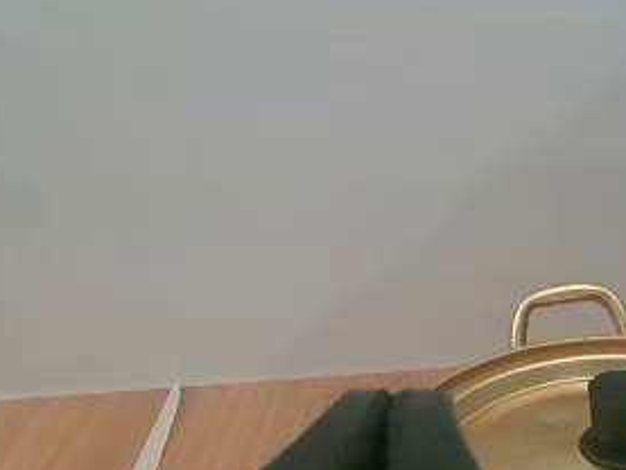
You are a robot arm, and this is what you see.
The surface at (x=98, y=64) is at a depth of 47.4 centimeters.
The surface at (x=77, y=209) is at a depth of 50.7 centimeters.
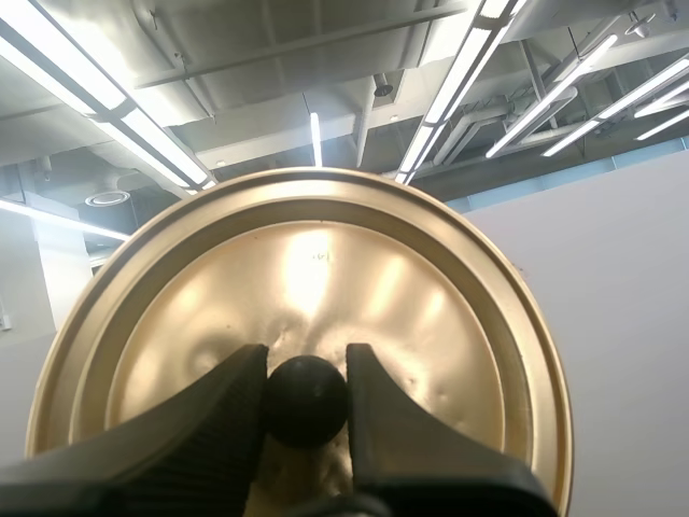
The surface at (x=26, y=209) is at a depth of 296.7 centimeters.
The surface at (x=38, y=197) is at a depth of 317.1 centimeters.
